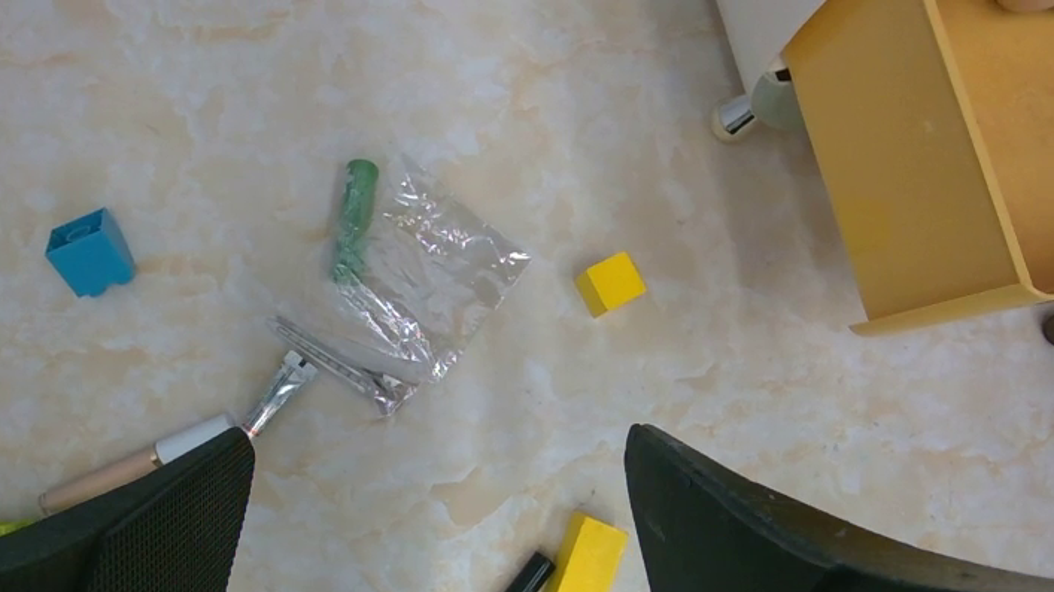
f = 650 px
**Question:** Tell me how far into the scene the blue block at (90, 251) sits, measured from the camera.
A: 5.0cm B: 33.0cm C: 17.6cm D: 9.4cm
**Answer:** B

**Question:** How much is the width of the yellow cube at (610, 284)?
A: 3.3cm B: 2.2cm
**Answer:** A

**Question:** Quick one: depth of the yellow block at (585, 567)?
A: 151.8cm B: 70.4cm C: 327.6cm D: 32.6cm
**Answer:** D

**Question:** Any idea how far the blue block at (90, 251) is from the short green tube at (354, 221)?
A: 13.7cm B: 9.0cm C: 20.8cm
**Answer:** A

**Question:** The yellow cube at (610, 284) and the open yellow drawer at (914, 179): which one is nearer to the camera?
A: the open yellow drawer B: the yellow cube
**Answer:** A

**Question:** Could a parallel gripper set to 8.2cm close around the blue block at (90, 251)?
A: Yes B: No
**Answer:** A

